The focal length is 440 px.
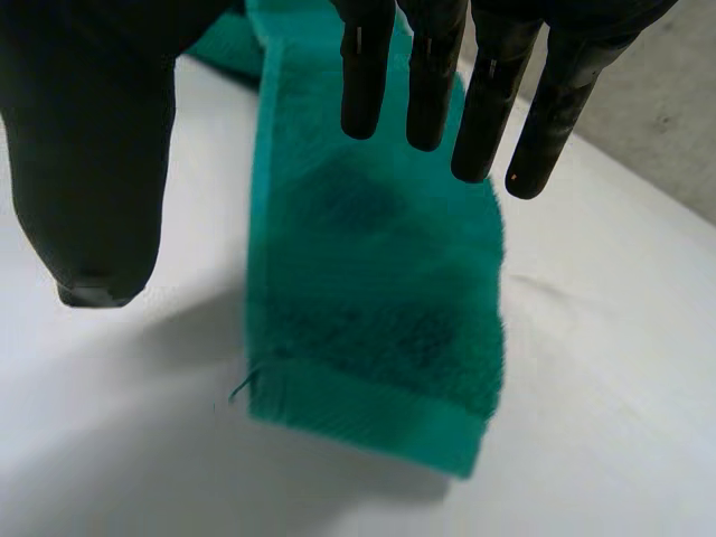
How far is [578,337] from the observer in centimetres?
24.4

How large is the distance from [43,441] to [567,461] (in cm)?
18.4

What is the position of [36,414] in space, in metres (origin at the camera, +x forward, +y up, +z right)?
(0.134, -0.046, -0.098)

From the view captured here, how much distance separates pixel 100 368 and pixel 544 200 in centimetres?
35.3

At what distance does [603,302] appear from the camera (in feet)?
0.936

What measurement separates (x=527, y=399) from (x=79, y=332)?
179mm

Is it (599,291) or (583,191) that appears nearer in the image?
(599,291)

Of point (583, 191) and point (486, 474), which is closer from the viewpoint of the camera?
point (486, 474)

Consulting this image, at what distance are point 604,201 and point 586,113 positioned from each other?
27.7 cm

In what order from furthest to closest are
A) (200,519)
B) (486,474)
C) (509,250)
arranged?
1. (509,250)
2. (486,474)
3. (200,519)

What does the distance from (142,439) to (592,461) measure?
17.1 cm

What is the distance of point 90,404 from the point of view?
141mm

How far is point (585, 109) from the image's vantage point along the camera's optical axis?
0.660 m

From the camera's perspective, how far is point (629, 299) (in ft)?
1.003

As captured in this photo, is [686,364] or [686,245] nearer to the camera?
[686,364]

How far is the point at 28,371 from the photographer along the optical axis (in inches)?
5.59

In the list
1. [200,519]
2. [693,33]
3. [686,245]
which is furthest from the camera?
[693,33]

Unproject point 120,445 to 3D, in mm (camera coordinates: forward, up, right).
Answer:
(135, -56, -72)

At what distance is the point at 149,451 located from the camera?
136 millimetres

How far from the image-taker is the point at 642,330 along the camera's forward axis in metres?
0.281

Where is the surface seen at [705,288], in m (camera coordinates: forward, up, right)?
(0.390, -0.021, 0.314)

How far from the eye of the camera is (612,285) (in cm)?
31.0
